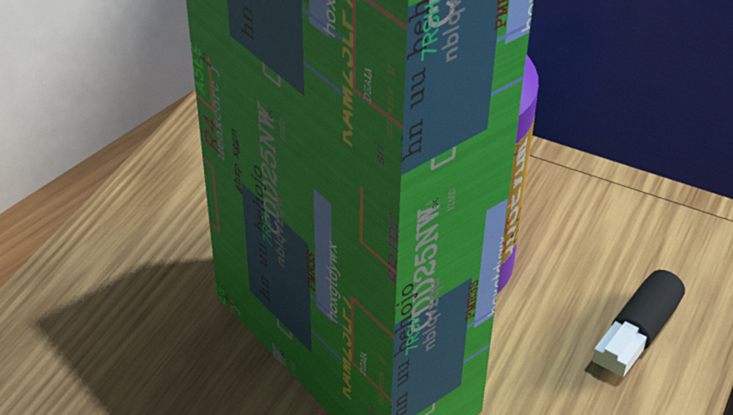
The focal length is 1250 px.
[request] Which one is deeper in the image, the plug at pixel (640, 322) or the spot at pixel (150, 31)?
[reply] spot at pixel (150, 31)
[request] If you stretched a string from the plug at pixel (640, 322) straight to the spot at pixel (570, 111), how long would it be, in centimetres?
[reply] 46.4
[request] From the camera's viewpoint, is the spot at pixel (570, 111) closer in than the spot at pixel (499, 231)?
[reply] no
[request] what is distance of the spot at pixel (505, 333) to the camera
I need it in centimetres.
[reply] 42.7
[request] Is the spot at pixel (632, 179) nearer the camera than the spot at pixel (22, 186), or is it the reverse?
[reply] spot at pixel (632, 179)
[request] Let me know the depth of the spot at pixel (135, 213). I need it in centimetres.
[reply] 46.8
[request] Please give distance of the spot at pixel (150, 31) from the spot at pixel (22, 186). I need it in centimetres.
[reply] 15.4
